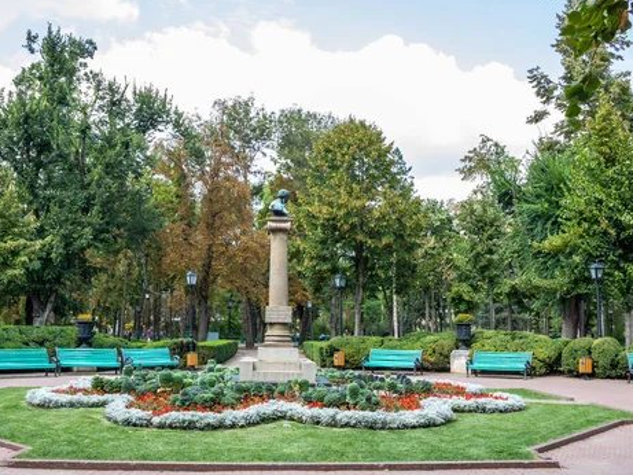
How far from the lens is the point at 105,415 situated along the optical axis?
34.9 feet

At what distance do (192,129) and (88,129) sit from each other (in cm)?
1180

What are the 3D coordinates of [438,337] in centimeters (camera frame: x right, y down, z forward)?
(484, 396, 2484)

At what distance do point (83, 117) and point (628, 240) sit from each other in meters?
26.4

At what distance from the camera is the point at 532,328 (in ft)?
194

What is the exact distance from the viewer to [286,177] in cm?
4492

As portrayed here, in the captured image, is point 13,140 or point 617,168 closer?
point 617,168

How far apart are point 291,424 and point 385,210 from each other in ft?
65.6

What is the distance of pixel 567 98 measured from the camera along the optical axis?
3.83 m

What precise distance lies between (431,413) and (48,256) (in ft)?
81.8

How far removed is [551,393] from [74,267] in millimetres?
23904

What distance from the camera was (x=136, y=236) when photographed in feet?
113

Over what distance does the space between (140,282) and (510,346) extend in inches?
1266

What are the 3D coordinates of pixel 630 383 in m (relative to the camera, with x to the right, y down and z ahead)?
(9.52, 4.44, 19.30)

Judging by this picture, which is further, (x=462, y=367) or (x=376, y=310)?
(x=376, y=310)

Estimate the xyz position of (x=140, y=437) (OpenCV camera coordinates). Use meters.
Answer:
(-2.65, 3.01, 9.12)

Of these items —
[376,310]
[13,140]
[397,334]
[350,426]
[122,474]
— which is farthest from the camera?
[376,310]

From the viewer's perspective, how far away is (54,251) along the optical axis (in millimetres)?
28824

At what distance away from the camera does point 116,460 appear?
7676 millimetres

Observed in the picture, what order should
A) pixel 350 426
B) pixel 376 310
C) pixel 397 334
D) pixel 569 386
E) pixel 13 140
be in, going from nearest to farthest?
pixel 350 426
pixel 569 386
pixel 13 140
pixel 397 334
pixel 376 310

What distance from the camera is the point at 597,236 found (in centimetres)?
2469

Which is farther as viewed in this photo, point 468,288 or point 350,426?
point 468,288

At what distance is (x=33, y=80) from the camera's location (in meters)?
32.5
